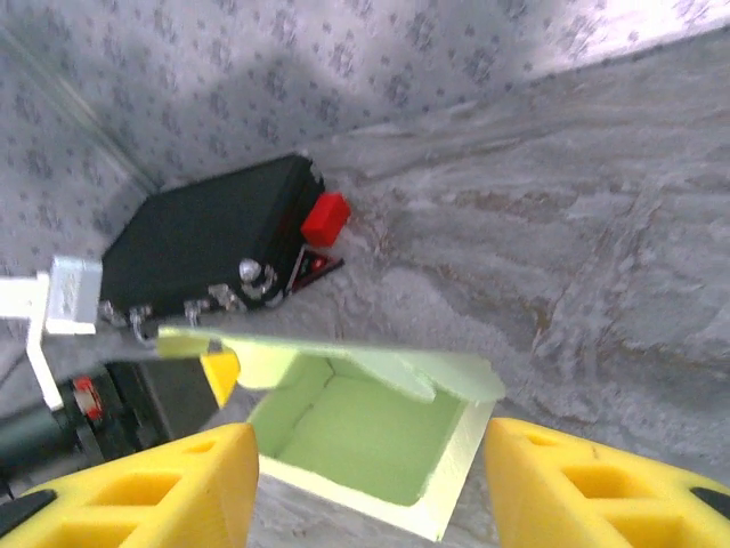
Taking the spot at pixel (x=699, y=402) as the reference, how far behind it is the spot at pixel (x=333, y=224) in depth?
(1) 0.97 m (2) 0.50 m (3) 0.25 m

3

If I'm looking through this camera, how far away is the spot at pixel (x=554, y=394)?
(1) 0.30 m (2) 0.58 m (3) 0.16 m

1

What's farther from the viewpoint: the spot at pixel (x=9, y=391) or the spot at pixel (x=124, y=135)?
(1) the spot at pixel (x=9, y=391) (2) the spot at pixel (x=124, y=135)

2

